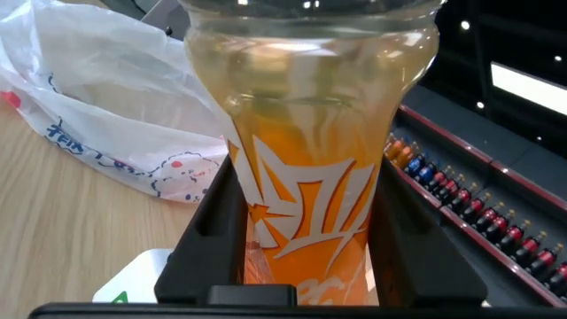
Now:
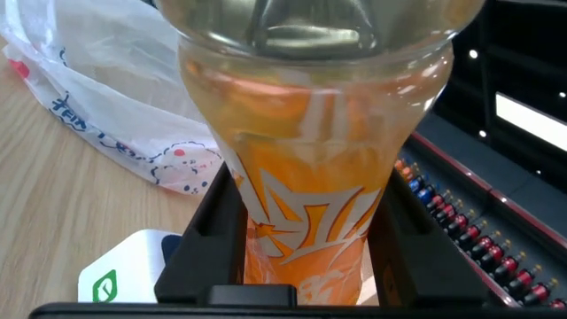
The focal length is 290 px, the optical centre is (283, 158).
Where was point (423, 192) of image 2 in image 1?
[424, 170]
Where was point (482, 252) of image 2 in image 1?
[487, 224]
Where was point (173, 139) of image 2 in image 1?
[169, 151]
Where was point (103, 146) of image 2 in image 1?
[101, 166]
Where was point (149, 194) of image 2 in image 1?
[152, 208]
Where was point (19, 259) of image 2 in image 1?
[33, 289]
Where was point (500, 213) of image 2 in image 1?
[502, 184]
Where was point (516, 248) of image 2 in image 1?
[520, 217]
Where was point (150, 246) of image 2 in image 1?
[157, 267]
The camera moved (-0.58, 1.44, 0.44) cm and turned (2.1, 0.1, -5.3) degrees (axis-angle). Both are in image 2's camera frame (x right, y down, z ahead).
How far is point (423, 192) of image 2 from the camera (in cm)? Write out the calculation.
In image 1: (424, 170)
Lens distortion: small
Corrected for the turn = (424, 170) rotated by (-2.1, -0.1, 5.3) degrees = (422, 194)
Parallax in y = 194 - 192 = 2 px, too small to triangulate
Depth ~ 236.8 cm
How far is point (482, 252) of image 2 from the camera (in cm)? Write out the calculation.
In image 1: (487, 224)
Lens distortion: small
Corrected for the turn = (487, 224) rotated by (-2.1, -0.1, 5.3) degrees = (481, 254)
Parallax in y = 254 - 252 = 2 px, too small to triangulate
Depth ~ 194.0 cm
